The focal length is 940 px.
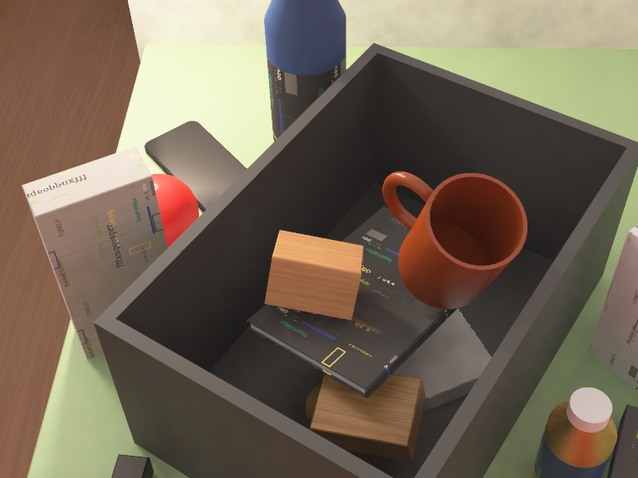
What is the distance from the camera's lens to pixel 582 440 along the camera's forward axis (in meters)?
0.679

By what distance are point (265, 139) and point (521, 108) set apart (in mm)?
327

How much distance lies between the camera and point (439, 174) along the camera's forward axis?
0.919 metres

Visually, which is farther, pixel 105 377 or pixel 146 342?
pixel 105 377

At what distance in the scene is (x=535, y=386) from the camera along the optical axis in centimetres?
80.9

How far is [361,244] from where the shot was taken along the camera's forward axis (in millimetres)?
806

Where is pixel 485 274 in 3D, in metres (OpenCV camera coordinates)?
(0.117, 0.025, 0.658)

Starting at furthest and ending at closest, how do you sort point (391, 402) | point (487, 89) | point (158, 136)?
point (158, 136)
point (487, 89)
point (391, 402)

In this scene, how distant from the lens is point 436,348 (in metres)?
0.818

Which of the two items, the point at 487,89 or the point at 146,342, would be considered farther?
the point at 487,89

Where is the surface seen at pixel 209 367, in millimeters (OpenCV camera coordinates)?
(-97, 114, 829)

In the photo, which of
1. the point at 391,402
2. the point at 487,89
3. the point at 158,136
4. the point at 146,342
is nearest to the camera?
the point at 146,342

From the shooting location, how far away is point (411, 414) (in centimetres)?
70.3

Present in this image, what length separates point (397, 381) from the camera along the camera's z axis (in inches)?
28.31

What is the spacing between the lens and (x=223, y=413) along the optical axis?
2.088ft

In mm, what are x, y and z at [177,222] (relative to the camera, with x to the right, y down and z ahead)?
(-133, -16, 885)

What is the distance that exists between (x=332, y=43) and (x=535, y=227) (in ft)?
0.845

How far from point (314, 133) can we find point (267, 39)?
115 millimetres

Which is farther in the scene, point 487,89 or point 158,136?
point 158,136

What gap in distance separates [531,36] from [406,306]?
51.4 centimetres

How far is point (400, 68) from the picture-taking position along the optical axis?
2.808 feet

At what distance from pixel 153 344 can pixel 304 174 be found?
0.247m

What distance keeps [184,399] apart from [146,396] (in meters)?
0.053
